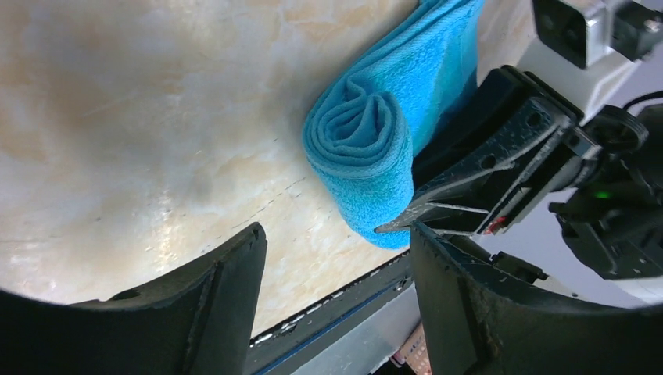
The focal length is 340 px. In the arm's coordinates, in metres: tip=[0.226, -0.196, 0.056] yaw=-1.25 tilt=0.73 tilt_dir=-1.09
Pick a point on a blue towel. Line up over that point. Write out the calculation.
Blue towel: pixel (374, 148)
Going straight down, the gripper lands at: (273, 174)
Offset right in the picture ~ 0.031 m
Offset up in the picture ~ 0.024 m
Picture right, in the arm's axes = (cos(yaw), sin(yaw)) = (cos(-1.25), sin(-1.25)) = (0.315, -0.949)
Picture up, in the arm's axes = (-sin(yaw), cos(yaw)) = (0.949, 0.315)
Move = offset right * picture right + offset up * picture up = 0.031 * (0.315, -0.949) + 0.024 * (0.949, 0.315) = (0.033, -0.022) m
Goal = tip + move = (0.226, -0.196) + (0.033, -0.022) = (0.259, -0.218) m
Length of the move = sqrt(0.033**2 + (-0.022)**2) = 0.040 m
Lined up before the move (within 0.02 m)? 0.040 >= 0.02, so no
